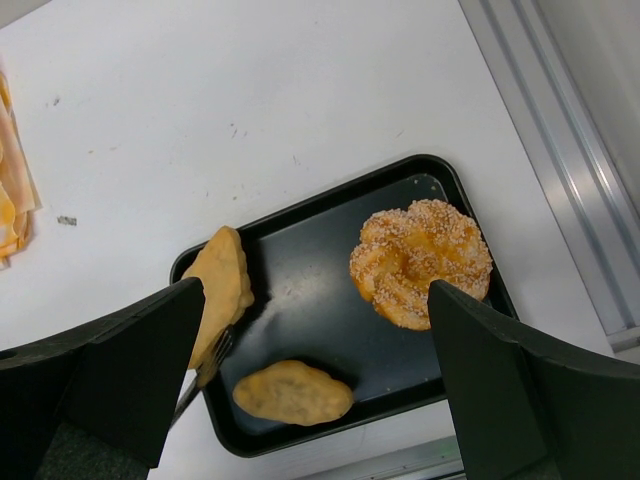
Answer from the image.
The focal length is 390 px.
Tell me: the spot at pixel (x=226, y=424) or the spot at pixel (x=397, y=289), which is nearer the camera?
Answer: the spot at pixel (x=397, y=289)
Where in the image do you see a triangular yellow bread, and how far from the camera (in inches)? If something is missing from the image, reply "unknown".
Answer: (x=218, y=280), 16.2 inches
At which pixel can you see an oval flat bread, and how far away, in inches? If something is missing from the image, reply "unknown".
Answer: (x=292, y=392), 15.7 inches
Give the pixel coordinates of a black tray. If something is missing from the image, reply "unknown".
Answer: (x=310, y=270)
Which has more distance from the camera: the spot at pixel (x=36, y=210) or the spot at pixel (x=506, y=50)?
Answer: the spot at pixel (x=36, y=210)
